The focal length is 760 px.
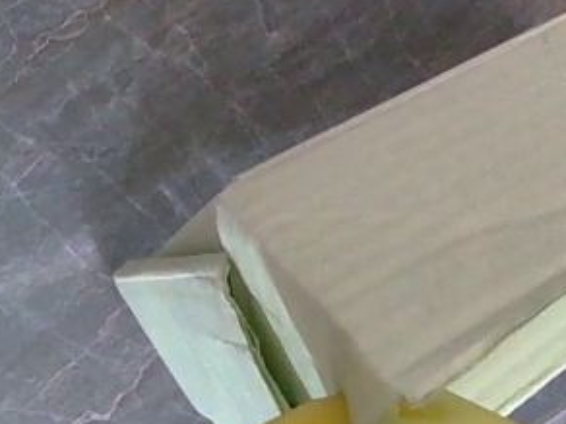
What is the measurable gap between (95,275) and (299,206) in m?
0.115

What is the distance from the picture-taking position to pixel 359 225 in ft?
0.301

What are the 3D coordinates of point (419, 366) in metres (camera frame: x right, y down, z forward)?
(0.014, 0.016, 0.079)

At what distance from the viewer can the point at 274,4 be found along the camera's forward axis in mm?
192

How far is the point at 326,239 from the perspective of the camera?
9.2cm

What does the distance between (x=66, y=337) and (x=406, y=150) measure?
0.132 metres

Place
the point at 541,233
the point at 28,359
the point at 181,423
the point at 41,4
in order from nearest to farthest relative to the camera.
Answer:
the point at 541,233 < the point at 41,4 < the point at 28,359 < the point at 181,423

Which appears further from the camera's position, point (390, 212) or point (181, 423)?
point (181, 423)

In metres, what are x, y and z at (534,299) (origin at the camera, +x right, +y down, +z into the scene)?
(0.027, 0.009, 0.082)

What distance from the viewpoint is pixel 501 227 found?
87 mm

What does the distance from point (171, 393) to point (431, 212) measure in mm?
150

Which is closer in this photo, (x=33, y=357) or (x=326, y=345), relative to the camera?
(x=326, y=345)

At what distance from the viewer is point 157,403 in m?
0.222

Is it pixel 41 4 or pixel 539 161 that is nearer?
pixel 539 161

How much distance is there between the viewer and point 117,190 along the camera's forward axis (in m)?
0.192

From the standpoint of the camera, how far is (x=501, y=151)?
0.095 m

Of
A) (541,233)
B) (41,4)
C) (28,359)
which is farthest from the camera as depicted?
(28,359)

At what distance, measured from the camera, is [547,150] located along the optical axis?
9.4cm

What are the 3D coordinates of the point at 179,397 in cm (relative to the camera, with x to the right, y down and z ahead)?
(-2.9, 5.2, 22.5)

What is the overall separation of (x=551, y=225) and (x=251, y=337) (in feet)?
0.158

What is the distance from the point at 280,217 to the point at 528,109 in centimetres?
3.6

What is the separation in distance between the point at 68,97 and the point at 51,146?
0.012 meters

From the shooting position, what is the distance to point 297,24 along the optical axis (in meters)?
0.197
